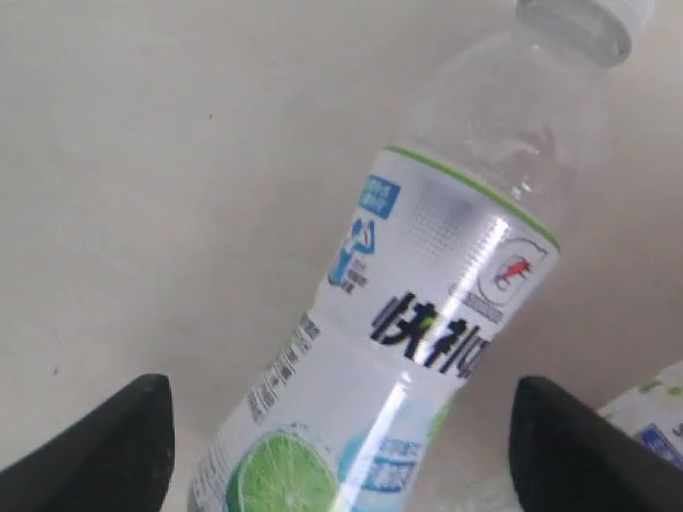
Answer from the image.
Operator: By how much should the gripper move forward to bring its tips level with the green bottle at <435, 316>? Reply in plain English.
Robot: In the gripper's forward direction, the gap from the tips to the green bottle at <435, 316> measures 57 millimeters.
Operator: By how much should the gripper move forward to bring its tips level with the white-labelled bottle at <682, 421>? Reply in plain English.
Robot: In the gripper's forward direction, the gap from the tips to the white-labelled bottle at <682, 421> measures 35 millimeters.
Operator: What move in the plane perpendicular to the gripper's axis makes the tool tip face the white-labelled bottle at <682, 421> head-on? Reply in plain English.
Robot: The sideways and vertical offset from the gripper's axis to the white-labelled bottle at <682, 421> is 95 millimeters right and 27 millimeters down.
